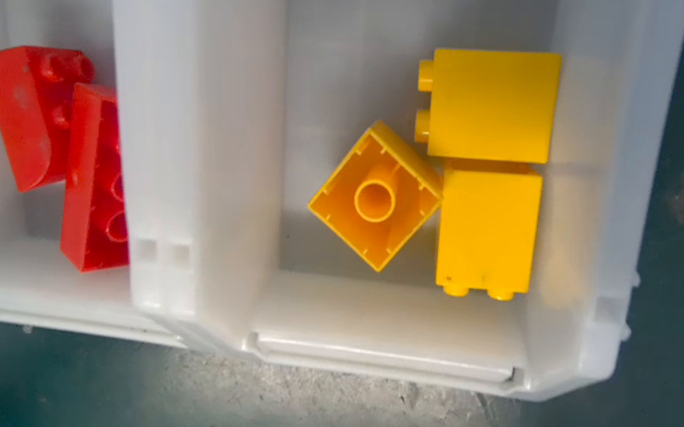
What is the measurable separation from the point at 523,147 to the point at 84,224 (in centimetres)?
15.7

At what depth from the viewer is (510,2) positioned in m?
0.174

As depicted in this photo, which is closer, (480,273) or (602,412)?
(480,273)

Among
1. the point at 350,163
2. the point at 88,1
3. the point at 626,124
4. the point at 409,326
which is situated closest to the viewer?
the point at 626,124

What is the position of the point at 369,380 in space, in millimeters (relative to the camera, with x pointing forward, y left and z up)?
(220, -13, -72)

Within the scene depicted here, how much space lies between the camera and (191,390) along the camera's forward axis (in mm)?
238

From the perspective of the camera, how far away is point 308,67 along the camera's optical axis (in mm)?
192

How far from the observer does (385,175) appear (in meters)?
0.155

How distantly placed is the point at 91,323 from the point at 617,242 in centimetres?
18.7

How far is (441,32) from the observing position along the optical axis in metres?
0.180

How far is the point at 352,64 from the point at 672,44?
0.109 m

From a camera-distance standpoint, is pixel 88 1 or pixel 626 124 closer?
pixel 626 124

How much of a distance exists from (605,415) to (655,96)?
0.151 meters

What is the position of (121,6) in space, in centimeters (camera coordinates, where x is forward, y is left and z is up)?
(12.2, 5.3, 4.7)

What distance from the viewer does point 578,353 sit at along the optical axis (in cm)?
12.2

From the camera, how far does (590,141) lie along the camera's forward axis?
12.3 centimetres

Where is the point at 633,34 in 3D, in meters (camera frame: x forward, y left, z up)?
(0.106, -0.065, 0.037)

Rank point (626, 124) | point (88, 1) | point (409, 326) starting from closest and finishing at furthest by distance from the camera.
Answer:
point (626, 124) → point (409, 326) → point (88, 1)

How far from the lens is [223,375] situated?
0.233m

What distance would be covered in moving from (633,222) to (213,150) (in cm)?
10.9

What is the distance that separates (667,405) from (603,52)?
6.14 inches

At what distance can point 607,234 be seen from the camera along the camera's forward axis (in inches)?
4.52

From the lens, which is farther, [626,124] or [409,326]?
[409,326]
